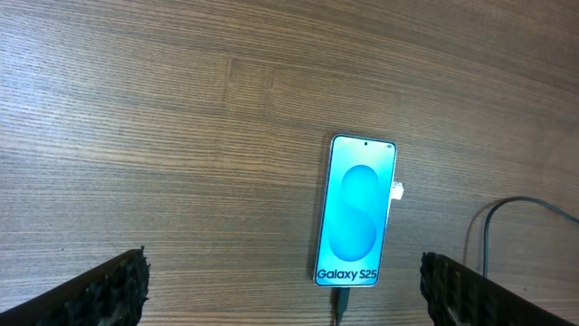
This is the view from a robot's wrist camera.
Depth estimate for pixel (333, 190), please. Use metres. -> About 0.28 metres
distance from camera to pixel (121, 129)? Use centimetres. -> About 23 centimetres
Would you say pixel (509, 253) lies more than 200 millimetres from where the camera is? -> Yes
